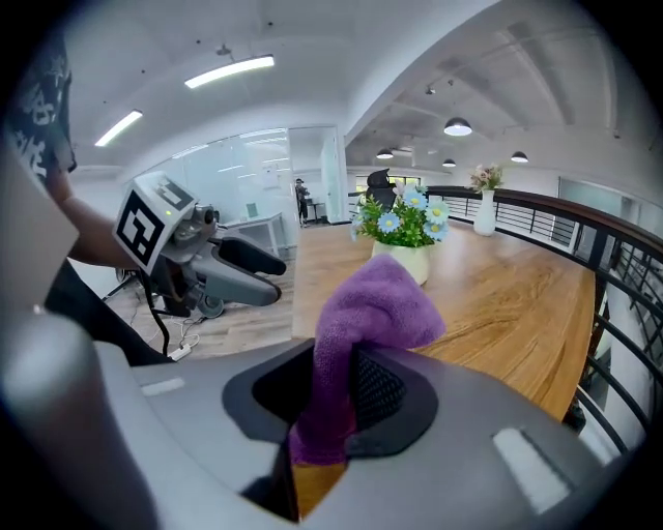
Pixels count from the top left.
Is the spot at pixel x=426, y=263 more than 0.38 meters from where the picture was taken? Reply YES or NO.
Answer: NO.
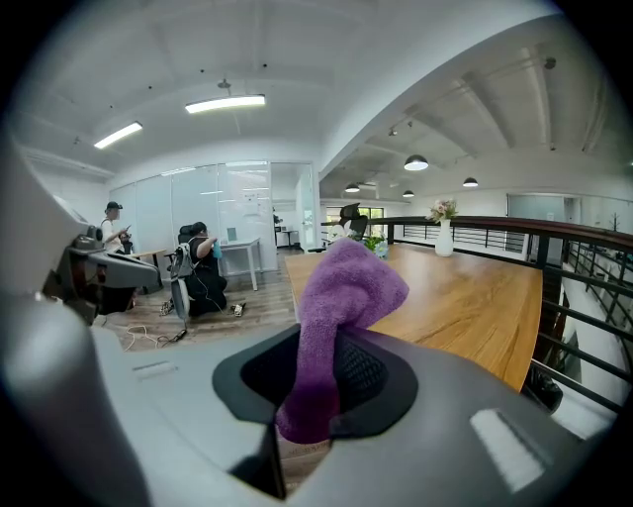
Is the spot at pixel x=352, y=262 more than 0.055 meters from where the picture was taken? Reply YES or NO.
Answer: YES.
